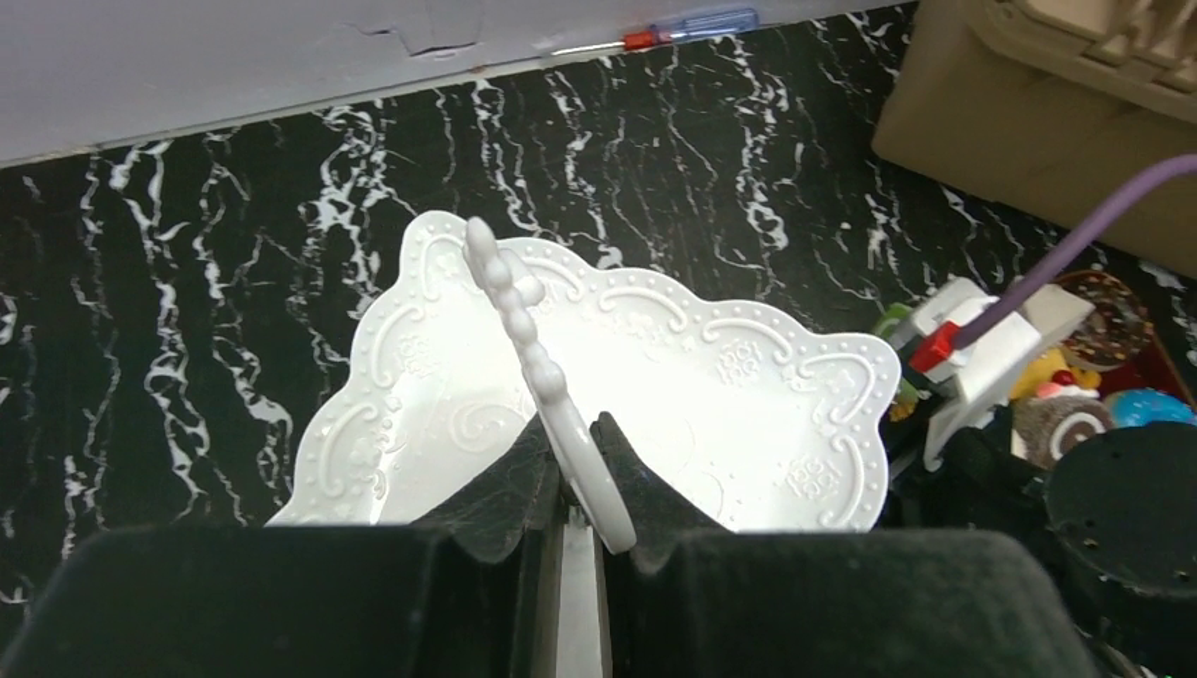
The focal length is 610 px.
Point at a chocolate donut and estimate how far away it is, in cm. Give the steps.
Location: (1111, 335)
Endpoints: (1101, 272), (1110, 369)
Apparent size = √((1110 − 1101)² + (369 − 272)²) = 97 px
Physical size ≈ 7.2 cm
Depth = focal length × physical size / apparent size = 610 × 7.2 / 97 = 45.3 cm
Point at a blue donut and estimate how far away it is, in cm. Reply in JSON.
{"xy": [1141, 406], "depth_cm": 41.5}
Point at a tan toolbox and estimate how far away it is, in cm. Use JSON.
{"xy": [1041, 102], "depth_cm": 37.5}
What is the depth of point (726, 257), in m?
0.466
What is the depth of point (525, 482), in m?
0.095
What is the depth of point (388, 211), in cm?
46.1
